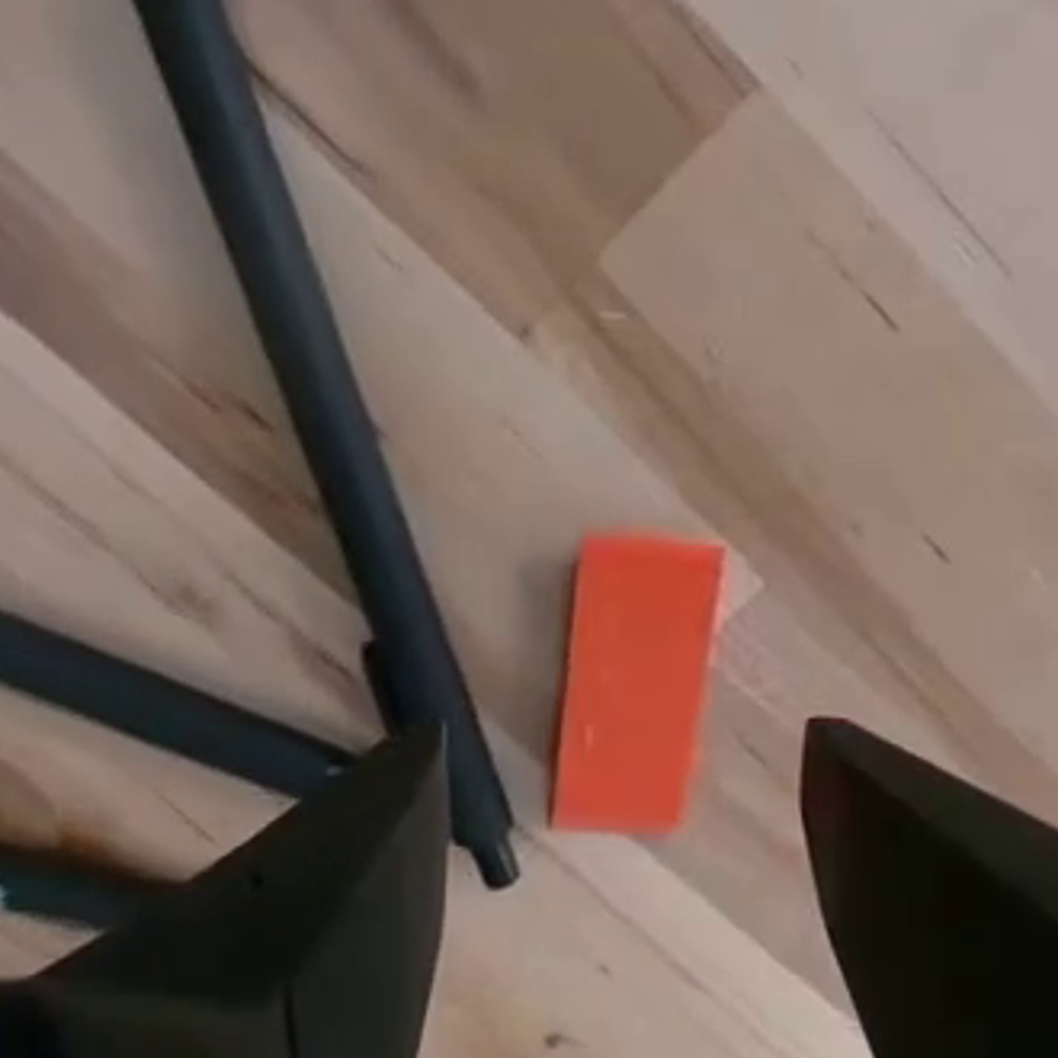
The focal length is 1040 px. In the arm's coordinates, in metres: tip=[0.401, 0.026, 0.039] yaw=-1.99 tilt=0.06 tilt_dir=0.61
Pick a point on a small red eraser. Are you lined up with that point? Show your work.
Small red eraser: at (646, 588)
Going straight down, the gripper lands at: (633, 619)
Error right in the image ≈ 0.002 m
Error up in the image ≈ 0.004 m
Image right, in the arm's axes = (cos(yaw), sin(yaw)) = (cos(-1.99), sin(-1.99)) = (-0.407, -0.913)
Image up, in the arm's axes = (-sin(yaw), cos(yaw)) = (0.913, -0.407)
Move = error right × image right + error up × image up = 0.002 × (-0.407, -0.913) + 0.004 × (0.913, -0.407) = (0.003, -0.003) m
Target = tip + move = (0.401, 0.026) + (0.003, -0.003) = (0.404, 0.023) m
Distance to move = √(0.003² + (-0.003)²) = 0.004 m
Lined up (within 0.02 m)? 0.004 < 0.02, so yes
